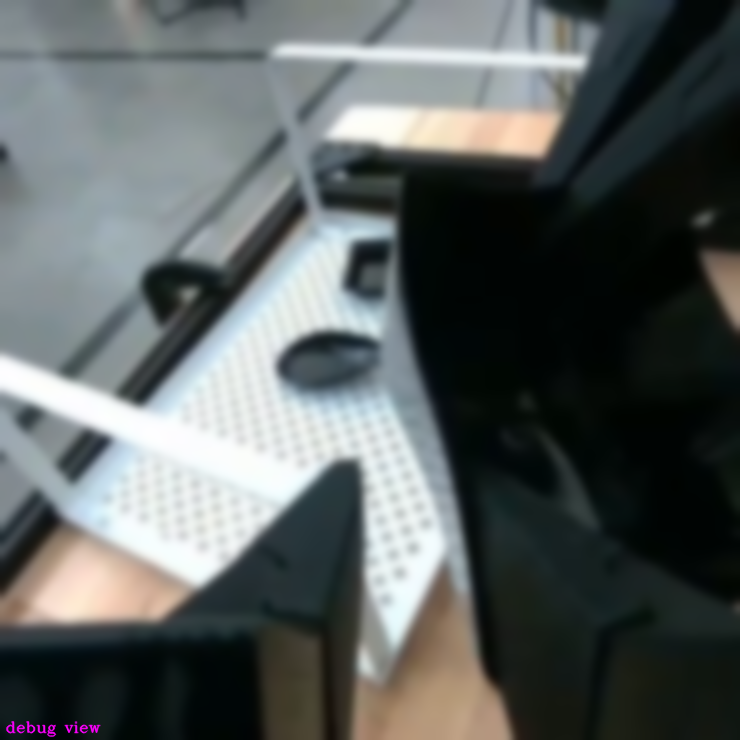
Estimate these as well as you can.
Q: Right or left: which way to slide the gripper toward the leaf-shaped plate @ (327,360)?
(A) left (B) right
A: (A)
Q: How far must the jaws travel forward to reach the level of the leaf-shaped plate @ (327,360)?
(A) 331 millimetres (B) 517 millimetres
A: (A)
